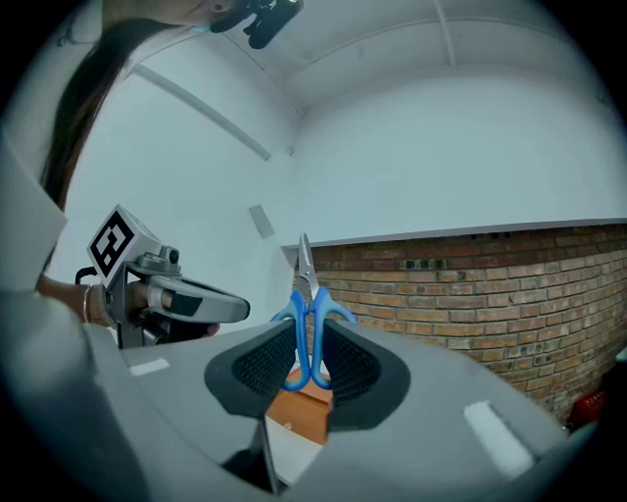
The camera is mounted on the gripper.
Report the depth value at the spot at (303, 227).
Estimated at 0.905 meters.
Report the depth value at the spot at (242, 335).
Estimated at 0.073 meters.
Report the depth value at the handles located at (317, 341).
Estimated at 0.102 meters.
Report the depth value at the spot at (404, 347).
Estimated at 0.058 meters.
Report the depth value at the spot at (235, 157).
Estimated at 0.890 meters.
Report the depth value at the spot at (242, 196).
Estimated at 0.926 meters.
